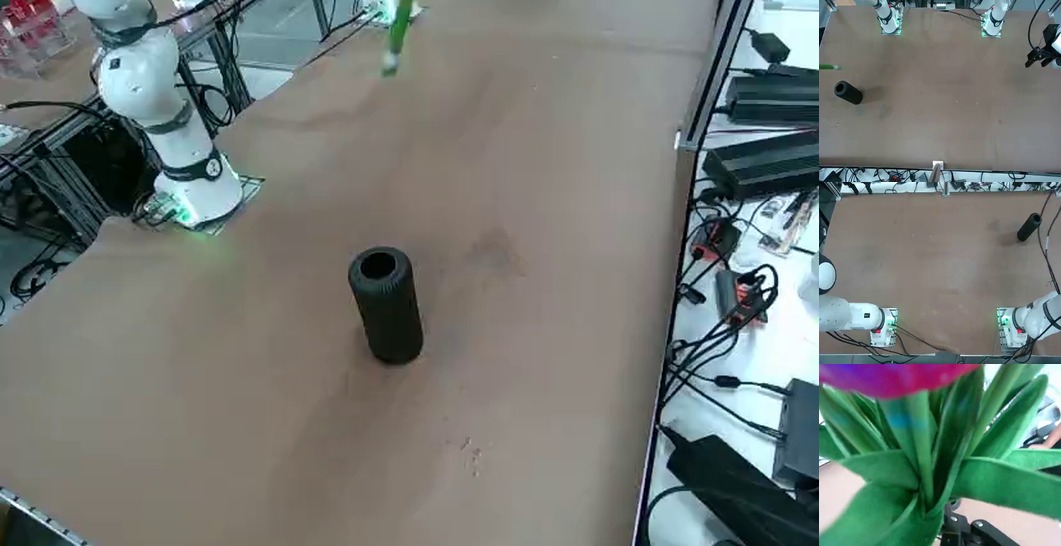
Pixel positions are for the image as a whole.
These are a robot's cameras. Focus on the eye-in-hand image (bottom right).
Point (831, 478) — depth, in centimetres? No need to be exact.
approx. 63 cm
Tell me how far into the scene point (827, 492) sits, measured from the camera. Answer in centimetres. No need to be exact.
approx. 61 cm
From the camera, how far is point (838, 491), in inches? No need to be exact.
approx. 24 in
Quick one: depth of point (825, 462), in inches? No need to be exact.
approx. 25 in
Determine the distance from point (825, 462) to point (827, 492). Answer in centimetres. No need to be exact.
approx. 13 cm
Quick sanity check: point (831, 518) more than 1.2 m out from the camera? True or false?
false
